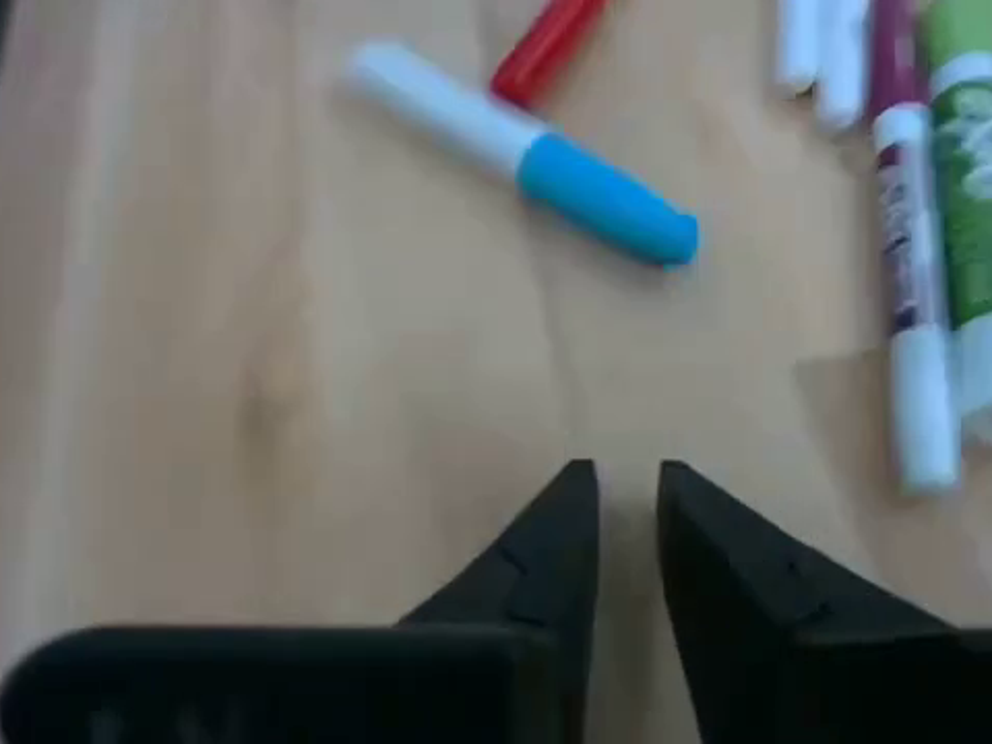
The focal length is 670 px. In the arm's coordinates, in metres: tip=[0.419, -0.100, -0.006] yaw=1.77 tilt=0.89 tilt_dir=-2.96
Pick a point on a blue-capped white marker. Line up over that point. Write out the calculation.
Blue-capped white marker: at (521, 153)
Spot straight below the gripper: (628, 502)
Gap right in the image ≈ -0.020 m
Gap up in the image ≈ 0.066 m
Image right, in the arm's axes = (cos(yaw), sin(yaw)) = (cos(1.77), sin(1.77)) = (-0.198, 0.980)
Image up, in the arm's axes = (-sin(yaw), cos(yaw)) = (-0.980, -0.198)
Move = gap right × image right + gap up × image up = -0.020 × (-0.198, 0.980) + 0.066 × (-0.980, -0.198) = (-0.061, -0.033) m
New position = tip + move = (0.419, -0.100) + (-0.061, -0.033) = (0.358, -0.133) m
Length of the move = √((-0.061)² + (-0.033)²) = 0.069 m
Lined up to begin with (within 0.02 m)? 0.069 ≥ 0.02, so no
